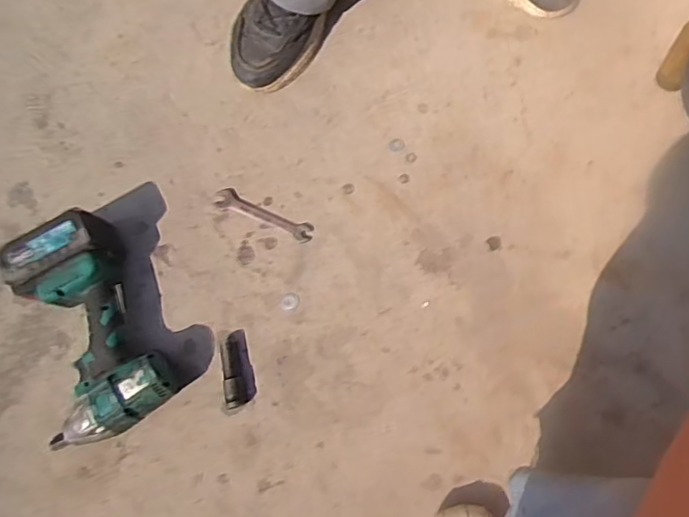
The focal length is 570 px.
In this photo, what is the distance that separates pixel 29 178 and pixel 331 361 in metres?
0.43

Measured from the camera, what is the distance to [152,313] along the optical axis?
72.9cm

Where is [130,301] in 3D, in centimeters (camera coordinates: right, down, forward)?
(-24.8, 4.9, 71.3)

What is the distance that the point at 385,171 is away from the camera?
28.43 inches

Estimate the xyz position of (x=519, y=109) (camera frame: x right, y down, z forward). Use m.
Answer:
(0.233, -0.199, 0.734)

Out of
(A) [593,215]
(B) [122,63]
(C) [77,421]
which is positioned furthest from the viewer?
(B) [122,63]

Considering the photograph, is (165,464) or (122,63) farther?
(122,63)

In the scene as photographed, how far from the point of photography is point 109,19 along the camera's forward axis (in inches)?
31.40

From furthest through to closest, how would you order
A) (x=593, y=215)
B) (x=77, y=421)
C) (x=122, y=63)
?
(x=122, y=63)
(x=593, y=215)
(x=77, y=421)

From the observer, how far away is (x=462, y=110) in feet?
2.43

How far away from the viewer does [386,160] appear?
0.73 m

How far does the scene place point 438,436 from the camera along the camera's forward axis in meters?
0.64

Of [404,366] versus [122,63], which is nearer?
[404,366]

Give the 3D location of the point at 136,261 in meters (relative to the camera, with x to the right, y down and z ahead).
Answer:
(-0.242, 0.002, 0.712)

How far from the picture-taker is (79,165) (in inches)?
29.27

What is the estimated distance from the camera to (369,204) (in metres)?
0.71

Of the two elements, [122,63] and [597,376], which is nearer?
[597,376]

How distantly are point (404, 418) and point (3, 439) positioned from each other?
438mm

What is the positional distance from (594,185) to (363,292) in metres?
0.32

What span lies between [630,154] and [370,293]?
0.38m

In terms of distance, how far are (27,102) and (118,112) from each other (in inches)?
4.40

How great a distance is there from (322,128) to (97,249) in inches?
11.76

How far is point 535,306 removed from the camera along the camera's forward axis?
2.162 feet
